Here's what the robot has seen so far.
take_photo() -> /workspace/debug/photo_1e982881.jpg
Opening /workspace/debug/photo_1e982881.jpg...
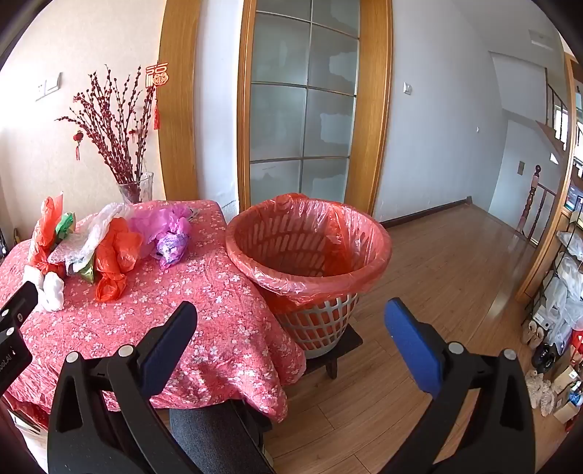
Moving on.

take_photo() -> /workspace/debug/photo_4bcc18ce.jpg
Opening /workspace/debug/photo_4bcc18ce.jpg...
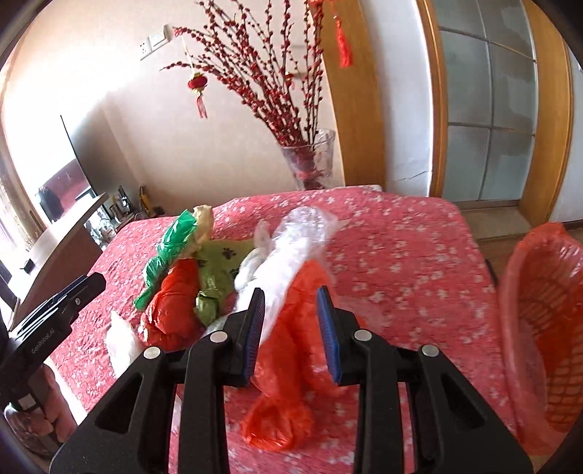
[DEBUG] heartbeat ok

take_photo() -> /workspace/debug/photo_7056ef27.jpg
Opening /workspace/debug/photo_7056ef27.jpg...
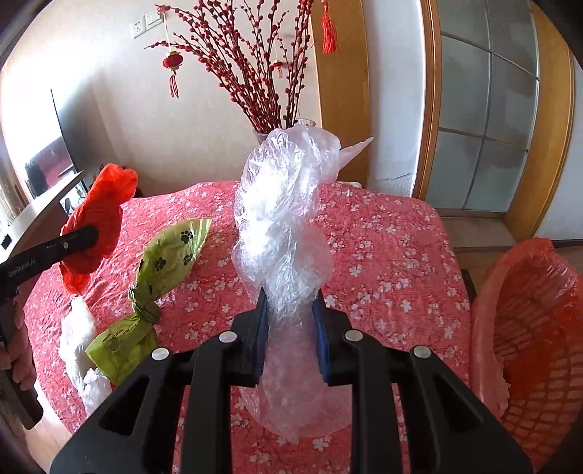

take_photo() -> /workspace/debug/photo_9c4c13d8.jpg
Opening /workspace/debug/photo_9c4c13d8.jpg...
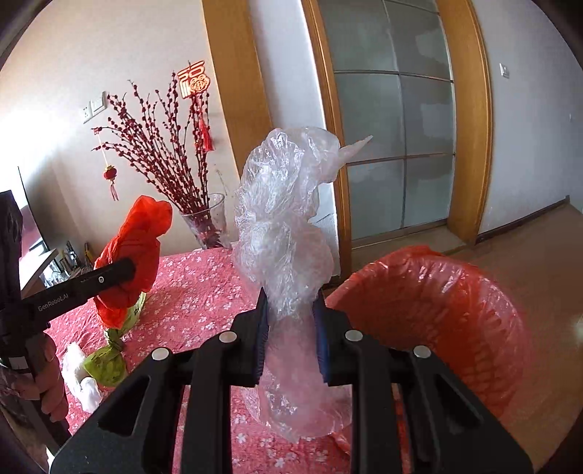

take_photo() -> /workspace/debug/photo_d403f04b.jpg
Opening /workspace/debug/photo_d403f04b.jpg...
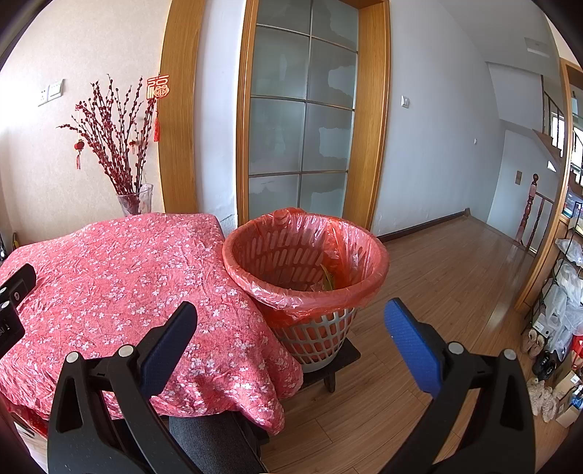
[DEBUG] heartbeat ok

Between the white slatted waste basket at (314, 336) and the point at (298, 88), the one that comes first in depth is the white slatted waste basket at (314, 336).
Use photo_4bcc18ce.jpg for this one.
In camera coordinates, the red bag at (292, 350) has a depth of 0.15 m.
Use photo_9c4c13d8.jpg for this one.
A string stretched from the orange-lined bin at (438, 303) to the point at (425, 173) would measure 1.24 m.
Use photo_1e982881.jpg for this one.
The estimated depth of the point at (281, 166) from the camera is 1.48 m.
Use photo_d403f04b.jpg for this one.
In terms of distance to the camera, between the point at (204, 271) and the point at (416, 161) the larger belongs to the point at (416, 161).
